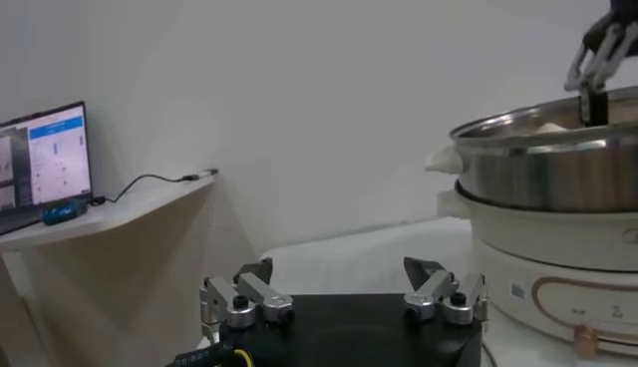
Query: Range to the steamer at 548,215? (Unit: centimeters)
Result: 29.2 cm
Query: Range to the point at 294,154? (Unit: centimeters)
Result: 76.4 cm
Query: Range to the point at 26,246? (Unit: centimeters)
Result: 50.5 cm
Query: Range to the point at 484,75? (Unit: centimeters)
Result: 66.4 cm
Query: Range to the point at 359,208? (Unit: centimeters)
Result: 77.4 cm
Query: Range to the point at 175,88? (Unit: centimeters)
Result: 76.8 cm
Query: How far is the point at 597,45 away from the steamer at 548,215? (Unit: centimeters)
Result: 16.2 cm
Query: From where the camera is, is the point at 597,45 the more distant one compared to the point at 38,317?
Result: No
